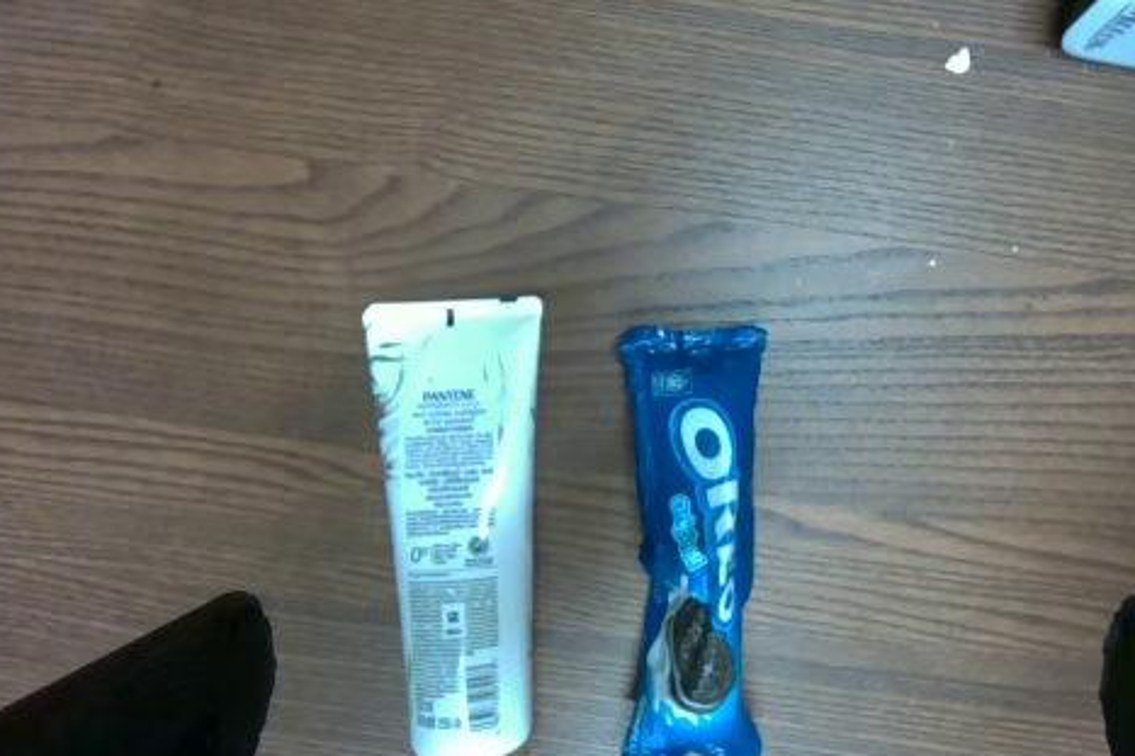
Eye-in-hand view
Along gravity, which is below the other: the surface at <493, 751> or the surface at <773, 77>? The surface at <773, 77> is lower.
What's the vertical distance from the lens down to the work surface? It's 13.9 inches up.
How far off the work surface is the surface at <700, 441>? It's 1.4 inches up.
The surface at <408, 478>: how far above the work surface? Its height is 1.0 inches.
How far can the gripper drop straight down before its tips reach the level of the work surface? I'd estimate 10.2 inches.
